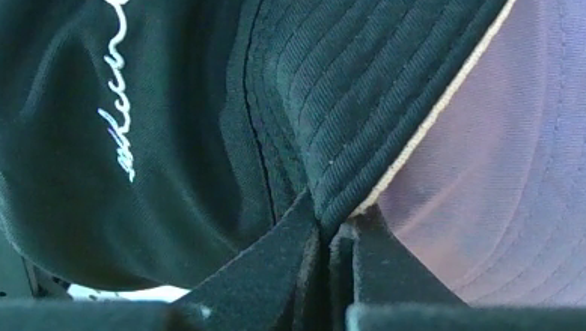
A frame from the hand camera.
- What's nearer the camera in this picture, the spot at pixel (6, 197) or the spot at pixel (520, 218)?
- the spot at pixel (520, 218)
- What's nearer the camera in this picture, the spot at pixel (323, 20) or the spot at pixel (568, 283)?
- the spot at pixel (323, 20)
- camera to the spot at pixel (41, 83) distance pls
Answer in m.
- 0.165 m
